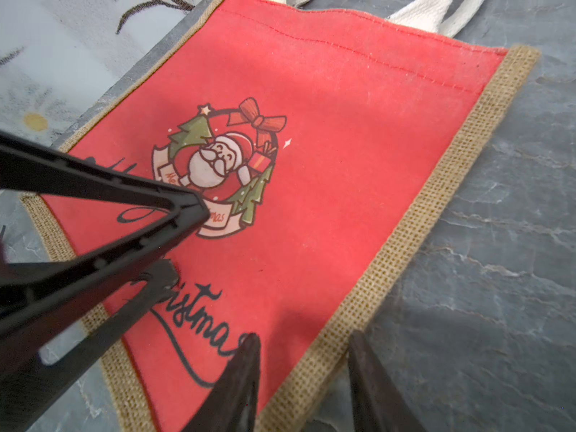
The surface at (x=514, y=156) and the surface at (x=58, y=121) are 0.46 m apart.
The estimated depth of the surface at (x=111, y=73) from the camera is 0.33 m.
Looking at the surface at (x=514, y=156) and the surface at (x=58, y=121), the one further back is the surface at (x=58, y=121).
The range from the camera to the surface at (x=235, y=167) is 0.16 m.
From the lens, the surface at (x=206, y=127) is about 0.19 m away.
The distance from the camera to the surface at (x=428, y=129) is 0.12 m.
